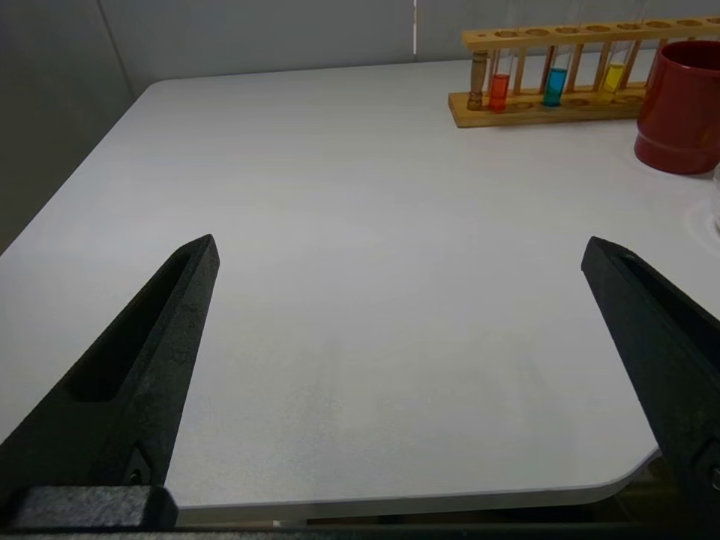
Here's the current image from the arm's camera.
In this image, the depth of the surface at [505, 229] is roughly 38.2 centimetres.
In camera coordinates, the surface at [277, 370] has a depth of 29.0 centimetres.
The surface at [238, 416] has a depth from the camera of 26.7 centimetres.
